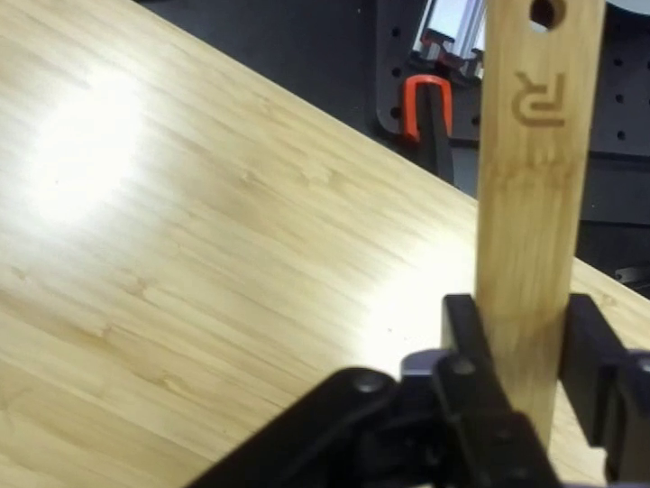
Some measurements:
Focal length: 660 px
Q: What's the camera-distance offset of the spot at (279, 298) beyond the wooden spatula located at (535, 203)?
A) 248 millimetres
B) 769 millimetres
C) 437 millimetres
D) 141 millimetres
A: D) 141 millimetres
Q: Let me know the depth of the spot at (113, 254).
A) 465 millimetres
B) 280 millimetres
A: B) 280 millimetres
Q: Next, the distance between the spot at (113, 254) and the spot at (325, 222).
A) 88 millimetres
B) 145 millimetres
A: A) 88 millimetres
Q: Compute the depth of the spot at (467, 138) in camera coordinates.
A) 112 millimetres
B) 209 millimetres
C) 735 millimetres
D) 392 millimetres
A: D) 392 millimetres
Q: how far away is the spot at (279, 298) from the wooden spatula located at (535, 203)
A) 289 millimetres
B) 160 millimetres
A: B) 160 millimetres
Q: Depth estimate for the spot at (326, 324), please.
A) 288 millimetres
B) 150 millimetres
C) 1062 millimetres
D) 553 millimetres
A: A) 288 millimetres
